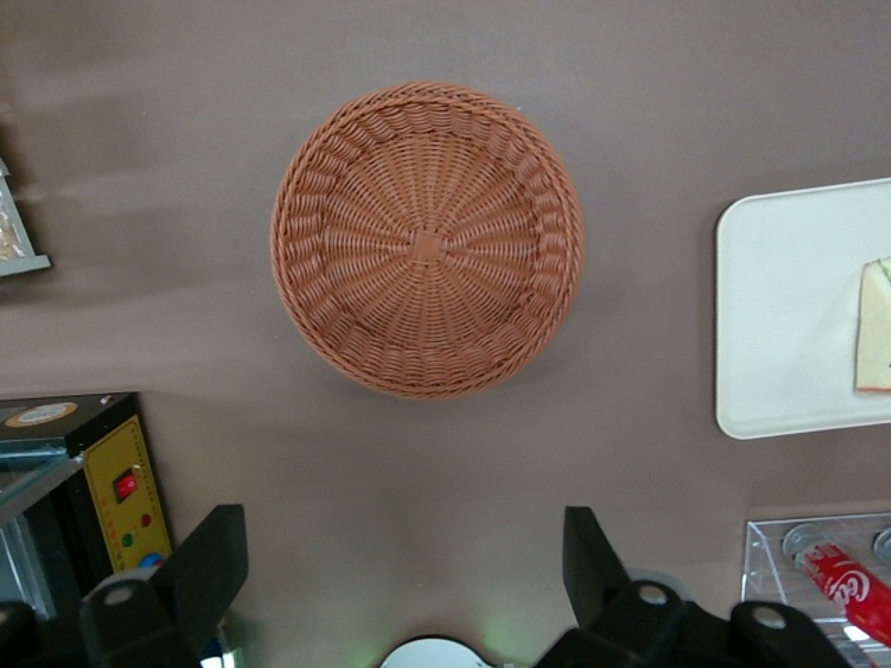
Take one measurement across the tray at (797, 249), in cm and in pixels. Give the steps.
Actual span ≈ 26.5 cm
Edge pixels: (803, 191), (803, 432)
Span in the image = 432 − 191 = 241 px
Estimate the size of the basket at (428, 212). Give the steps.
Actual span ≈ 29.3 cm
Edge pixels: (427, 82), (427, 397)
Span in the image = 397 − 82 = 315 px
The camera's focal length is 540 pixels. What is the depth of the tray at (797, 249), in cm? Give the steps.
Depth = focal length × actual span / span in the image = 540 × 26.5 / 241 = 59.4 cm
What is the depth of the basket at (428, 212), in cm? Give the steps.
Depth = focal length × actual span / span in the image = 540 × 29.3 / 315 = 50.2 cm
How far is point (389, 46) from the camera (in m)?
0.51
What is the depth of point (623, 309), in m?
0.57
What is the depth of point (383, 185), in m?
0.53
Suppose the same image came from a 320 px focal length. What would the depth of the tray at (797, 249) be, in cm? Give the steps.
Depth = focal length × actual span / span in the image = 320 × 26.5 / 241 = 35.2 cm
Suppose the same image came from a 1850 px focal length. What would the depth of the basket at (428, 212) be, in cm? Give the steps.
Depth = focal length × actual span / span in the image = 1850 × 29.3 / 315 = 172.1 cm
